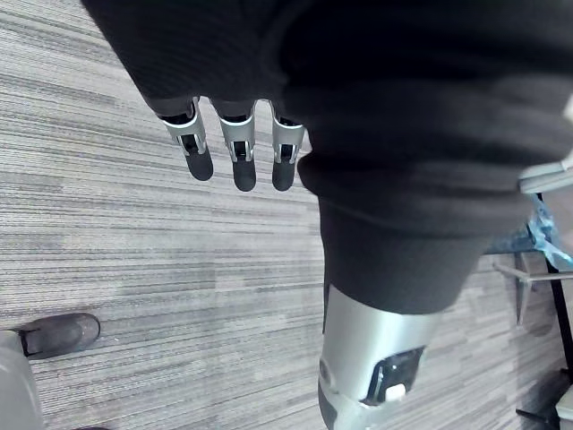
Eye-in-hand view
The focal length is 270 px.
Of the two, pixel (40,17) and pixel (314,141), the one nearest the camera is pixel (314,141).
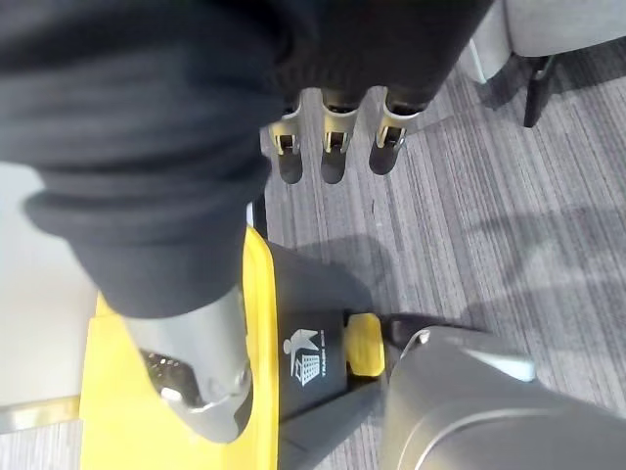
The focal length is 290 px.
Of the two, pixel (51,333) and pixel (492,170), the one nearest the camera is pixel (51,333).
